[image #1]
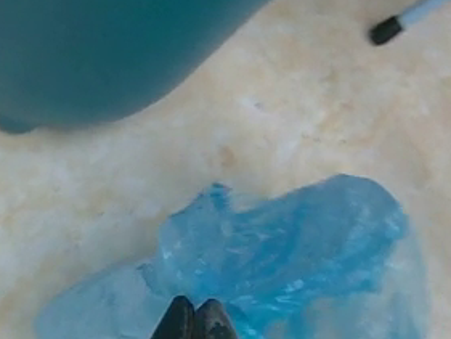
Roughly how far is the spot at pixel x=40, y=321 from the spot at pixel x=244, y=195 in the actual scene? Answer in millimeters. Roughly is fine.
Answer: About 181 mm.
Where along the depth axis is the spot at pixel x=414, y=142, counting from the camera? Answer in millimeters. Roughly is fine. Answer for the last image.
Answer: About 623 mm.
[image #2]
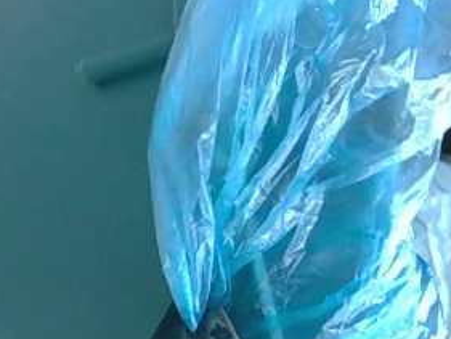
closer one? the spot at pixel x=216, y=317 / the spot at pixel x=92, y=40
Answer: The spot at pixel x=216, y=317.
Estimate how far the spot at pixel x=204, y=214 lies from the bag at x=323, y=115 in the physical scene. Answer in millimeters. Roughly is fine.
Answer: About 38 mm.
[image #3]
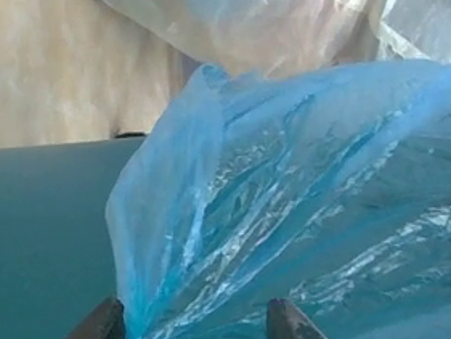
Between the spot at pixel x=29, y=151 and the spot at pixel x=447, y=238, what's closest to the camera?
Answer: The spot at pixel x=447, y=238.
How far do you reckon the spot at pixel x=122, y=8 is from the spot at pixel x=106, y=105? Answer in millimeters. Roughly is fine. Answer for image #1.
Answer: About 105 mm.
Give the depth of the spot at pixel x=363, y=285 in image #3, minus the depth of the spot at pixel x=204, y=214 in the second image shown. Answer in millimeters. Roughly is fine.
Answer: 40 mm.
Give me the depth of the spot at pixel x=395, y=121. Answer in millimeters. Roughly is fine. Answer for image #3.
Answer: About 174 mm.
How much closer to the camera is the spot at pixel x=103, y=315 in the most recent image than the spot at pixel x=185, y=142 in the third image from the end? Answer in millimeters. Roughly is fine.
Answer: 375 mm.
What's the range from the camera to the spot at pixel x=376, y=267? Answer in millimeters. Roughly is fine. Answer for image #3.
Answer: About 169 mm.
